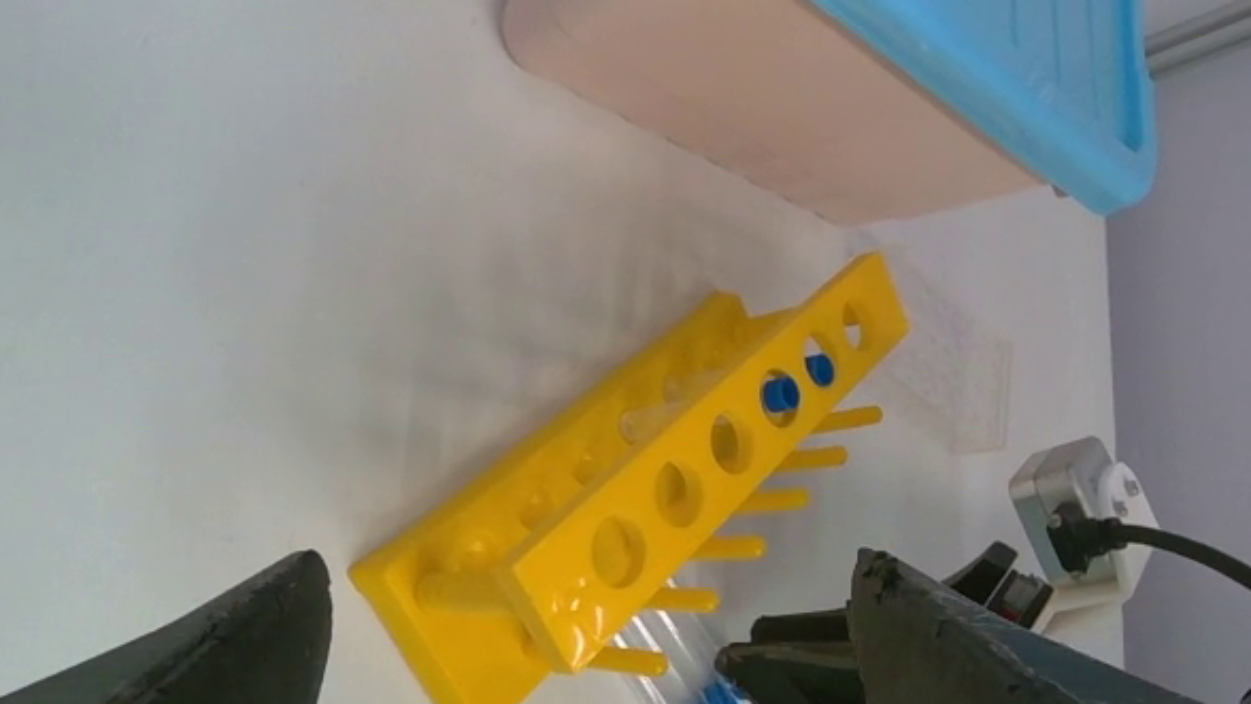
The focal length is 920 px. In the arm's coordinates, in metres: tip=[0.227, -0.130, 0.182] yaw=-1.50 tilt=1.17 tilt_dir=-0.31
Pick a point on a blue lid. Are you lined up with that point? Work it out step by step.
Blue lid: pixel (1009, 28)
Spot straight below the gripper: (218, 584)
Error right in the picture: about 0.236 m
Error up in the picture: about 0.212 m
Picture right, in the arm's axes = (cos(yaw), sin(yaw)) = (cos(-1.50), sin(-1.50)) = (0.071, -0.997)
Picture up, in the arm's axes = (-sin(yaw), cos(yaw)) = (0.997, 0.071)
Move = error right * picture right + error up * picture up = 0.236 * (0.071, -0.997) + 0.212 * (0.997, 0.071) = (0.228, -0.220) m
Target = tip + move = (0.227, -0.130) + (0.228, -0.220) = (0.455, -0.350) m
Length of the move = sqrt(0.228^2 + (-0.220)^2) = 0.317 m
Lined up (within 0.02 m)? 0.317 >= 0.02, so no
